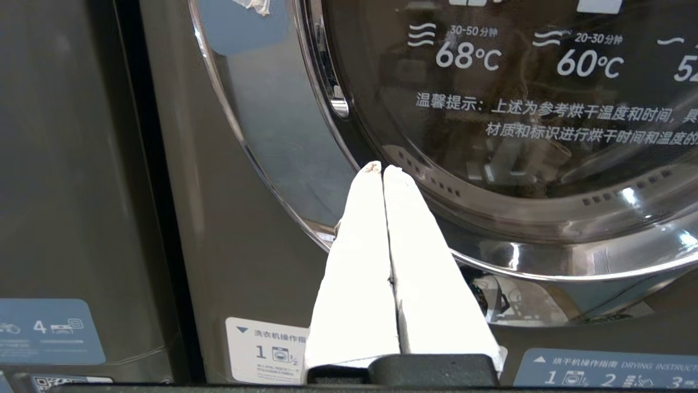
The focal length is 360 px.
### How far away from the viewer does the spot at pixel x=421, y=112 sit?
about 256 mm

### Estimate the camera's range to the spot at pixel x=350, y=49.
about 235 mm

### What is the depth value of the spot at pixel x=135, y=34?
about 272 mm

### need distance the spot at pixel x=567, y=31 to the spot at pixel x=255, y=83
about 208 mm

### Which is closest to the camera between the spot at pixel x=255, y=83 and the spot at pixel x=245, y=358?
the spot at pixel x=255, y=83

### How far back from the lens is the spot at pixel x=198, y=172?
about 299 mm

